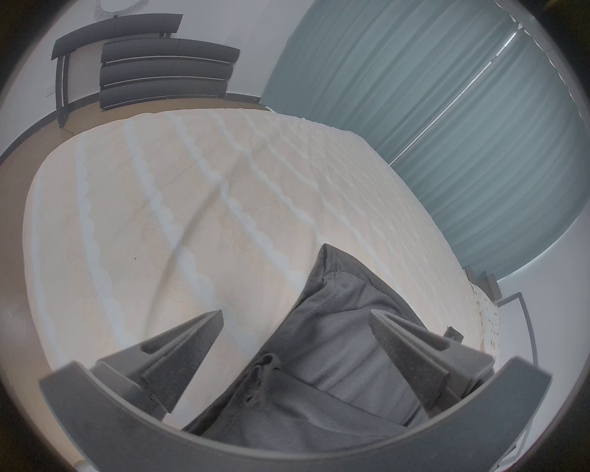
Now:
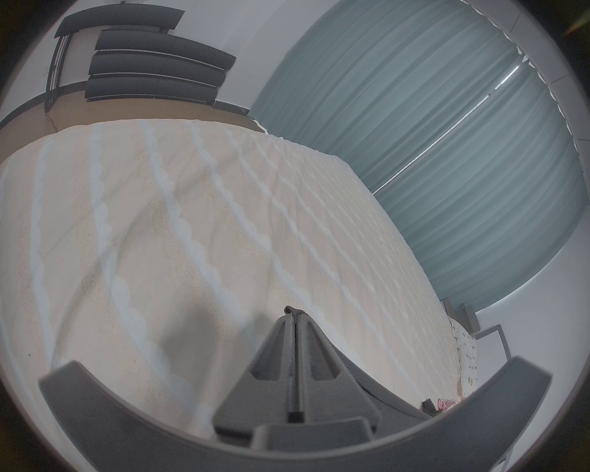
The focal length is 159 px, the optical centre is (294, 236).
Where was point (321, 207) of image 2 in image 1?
[345, 170]
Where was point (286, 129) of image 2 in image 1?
[298, 111]
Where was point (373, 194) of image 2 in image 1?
[390, 166]
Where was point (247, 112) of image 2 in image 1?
[258, 99]
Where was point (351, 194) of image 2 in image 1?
[368, 163]
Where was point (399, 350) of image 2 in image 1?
[419, 282]
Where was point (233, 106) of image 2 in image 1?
[244, 96]
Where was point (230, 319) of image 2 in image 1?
[303, 223]
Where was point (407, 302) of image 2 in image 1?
[425, 252]
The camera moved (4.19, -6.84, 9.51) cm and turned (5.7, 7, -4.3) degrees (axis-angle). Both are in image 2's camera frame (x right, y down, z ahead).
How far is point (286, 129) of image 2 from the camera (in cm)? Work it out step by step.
Match in image 1: (298, 111)
Lens distortion: too large to triangulate
Depth by eye ≈ 147.4 cm
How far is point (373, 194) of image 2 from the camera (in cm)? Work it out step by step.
Match in image 1: (390, 166)
Lens distortion: too large to triangulate
Depth by eye ≈ 123.2 cm
